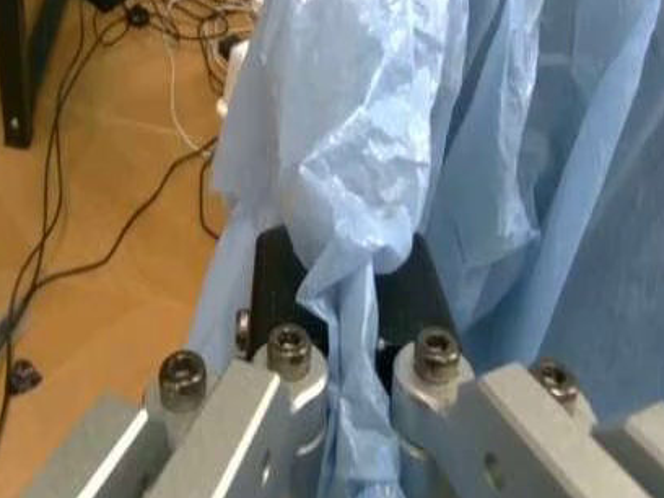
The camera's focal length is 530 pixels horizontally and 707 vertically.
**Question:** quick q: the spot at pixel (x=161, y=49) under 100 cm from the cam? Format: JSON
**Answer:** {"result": false}

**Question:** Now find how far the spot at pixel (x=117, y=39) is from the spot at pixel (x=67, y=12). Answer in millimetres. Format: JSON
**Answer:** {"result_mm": 162}

